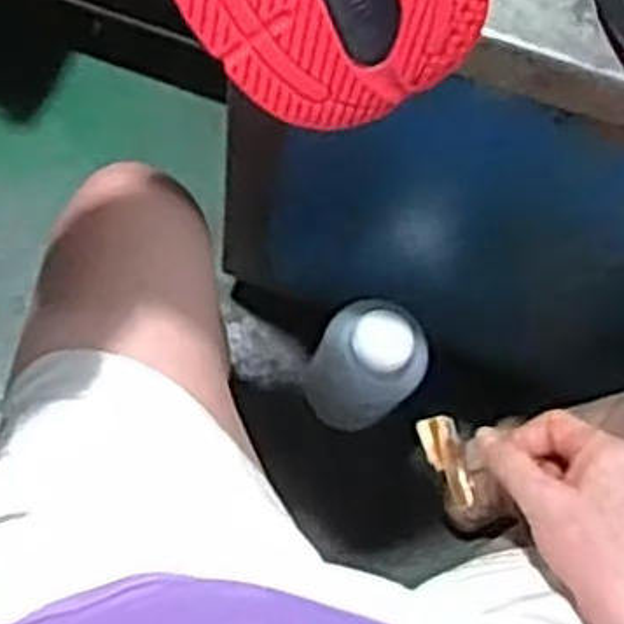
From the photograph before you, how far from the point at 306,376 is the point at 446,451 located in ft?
1.84

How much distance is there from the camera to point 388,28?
0.36m

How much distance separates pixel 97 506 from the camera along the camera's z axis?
1.787ft

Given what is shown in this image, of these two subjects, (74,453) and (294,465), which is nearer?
(74,453)

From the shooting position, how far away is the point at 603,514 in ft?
1.83

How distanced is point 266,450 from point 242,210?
1.199 ft

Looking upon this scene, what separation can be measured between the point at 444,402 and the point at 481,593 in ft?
1.94

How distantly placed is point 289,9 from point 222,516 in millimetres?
308

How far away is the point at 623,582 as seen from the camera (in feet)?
1.77

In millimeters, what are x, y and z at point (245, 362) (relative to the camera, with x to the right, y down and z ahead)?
(-72, 53, 1178)

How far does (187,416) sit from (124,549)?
0.282 feet

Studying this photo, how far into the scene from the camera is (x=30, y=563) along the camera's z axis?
1.747ft

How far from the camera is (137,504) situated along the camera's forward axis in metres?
0.55

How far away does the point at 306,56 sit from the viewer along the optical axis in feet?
1.19

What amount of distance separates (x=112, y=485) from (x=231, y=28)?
283mm

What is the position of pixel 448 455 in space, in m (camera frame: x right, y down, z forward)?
(0.076, 0.079, 0.630)

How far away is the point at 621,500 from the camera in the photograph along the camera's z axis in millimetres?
560

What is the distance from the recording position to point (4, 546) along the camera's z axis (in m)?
0.54

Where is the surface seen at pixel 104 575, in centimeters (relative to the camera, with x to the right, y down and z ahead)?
(-9.9, 12.4, 52.8)

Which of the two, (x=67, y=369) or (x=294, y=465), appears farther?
(x=294, y=465)
